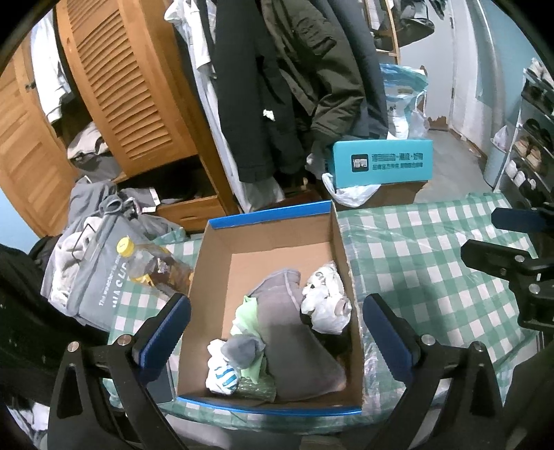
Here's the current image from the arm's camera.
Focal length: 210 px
Tell me if the point at column 333, row 353 is beyond 20 inches from the camera.

No.

How far from the camera would you say the point at column 395, row 359 is? Measure in inches.

2.5 inches.

Depth reading at the point at column 113, row 246? Measure in inches.

18.5 inches.

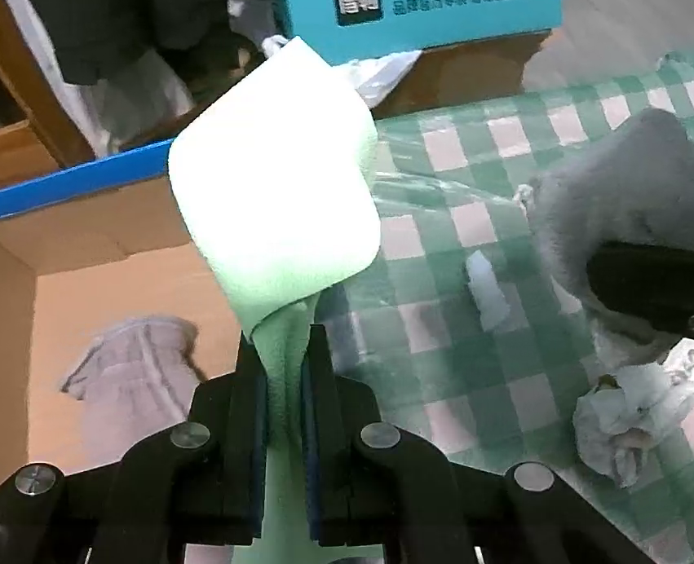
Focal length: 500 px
Tell me if the point at column 227, row 452 is beyond 5 inches from the camera.

No.

How far from the camera would you say the point at column 311, row 456 is? Measure in inches.

3.3 inches.

Depth reading at the point at column 247, row 204? Measure in inches.

4.4 inches.

